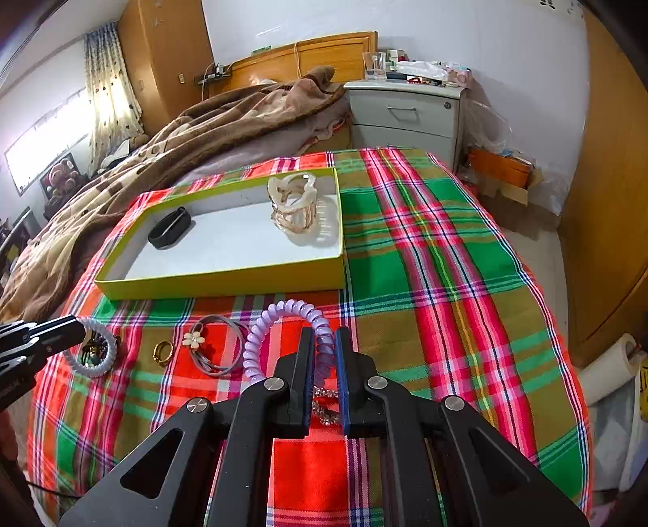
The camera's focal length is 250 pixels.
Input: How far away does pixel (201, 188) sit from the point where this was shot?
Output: 0.360 m
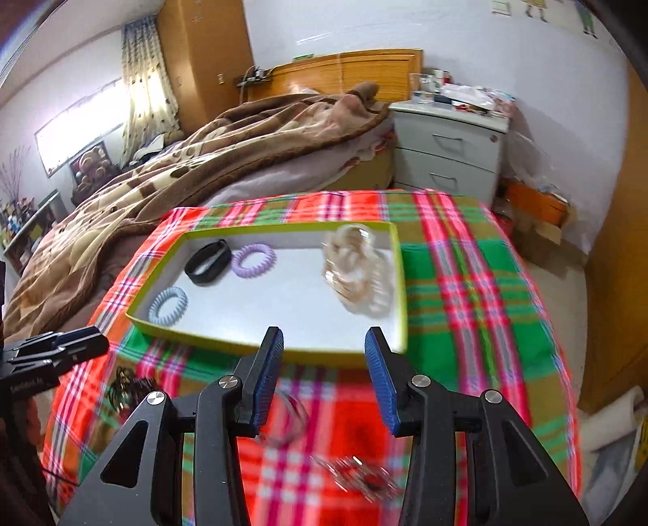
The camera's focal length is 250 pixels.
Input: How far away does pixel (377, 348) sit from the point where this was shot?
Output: 0.098 m
